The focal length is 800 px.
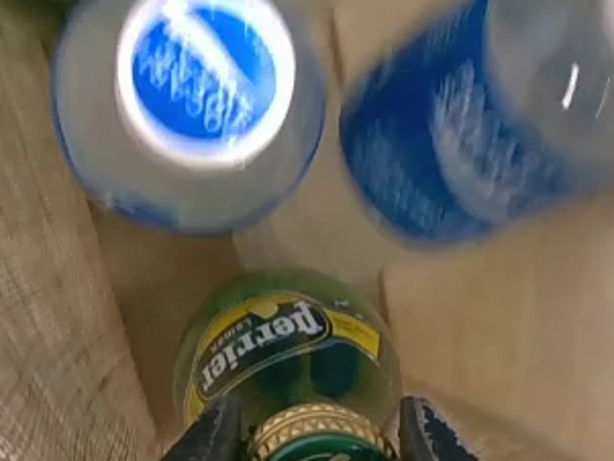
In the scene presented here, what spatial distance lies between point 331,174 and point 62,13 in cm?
13.9

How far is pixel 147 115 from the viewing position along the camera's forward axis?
14.0cm

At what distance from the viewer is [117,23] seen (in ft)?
0.504

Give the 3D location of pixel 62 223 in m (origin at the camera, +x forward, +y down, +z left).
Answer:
(0.305, -0.002, 0.092)

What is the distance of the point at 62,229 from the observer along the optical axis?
304 mm

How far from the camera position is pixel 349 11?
1.112ft

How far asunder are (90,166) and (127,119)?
4.2 cm

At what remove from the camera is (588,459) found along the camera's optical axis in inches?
8.06

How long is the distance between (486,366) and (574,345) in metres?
0.059

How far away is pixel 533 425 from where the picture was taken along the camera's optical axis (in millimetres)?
238

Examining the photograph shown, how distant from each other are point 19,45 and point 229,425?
0.758ft

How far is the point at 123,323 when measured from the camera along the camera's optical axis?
1.106ft

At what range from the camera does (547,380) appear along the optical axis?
0.235 m

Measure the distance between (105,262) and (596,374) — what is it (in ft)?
0.676

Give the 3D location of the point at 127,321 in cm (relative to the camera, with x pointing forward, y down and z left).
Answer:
(33.8, 3.9, 7.6)

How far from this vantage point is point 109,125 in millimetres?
165

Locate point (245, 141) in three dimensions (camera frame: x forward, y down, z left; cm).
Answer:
(14.4, -1.5, 1.1)

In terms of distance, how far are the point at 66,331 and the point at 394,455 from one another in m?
0.196

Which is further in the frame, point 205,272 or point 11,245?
point 205,272
